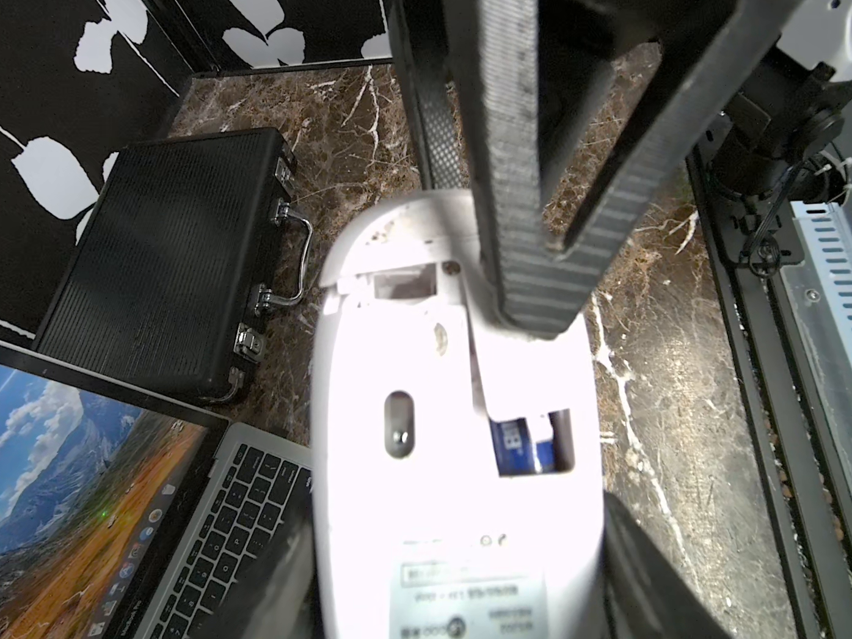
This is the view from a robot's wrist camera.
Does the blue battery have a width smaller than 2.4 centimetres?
yep
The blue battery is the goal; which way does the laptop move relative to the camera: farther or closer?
closer
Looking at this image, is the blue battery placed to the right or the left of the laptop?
right
